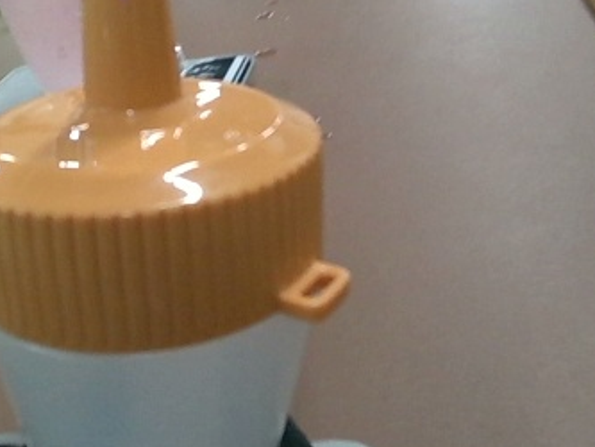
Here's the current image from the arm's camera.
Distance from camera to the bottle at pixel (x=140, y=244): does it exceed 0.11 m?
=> no
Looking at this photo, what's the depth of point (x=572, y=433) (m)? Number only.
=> 0.236
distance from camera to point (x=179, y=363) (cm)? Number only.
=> 8.6
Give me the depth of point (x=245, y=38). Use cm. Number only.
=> 60.6
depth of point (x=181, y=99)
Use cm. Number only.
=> 9.2
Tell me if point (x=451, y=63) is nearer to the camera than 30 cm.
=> no
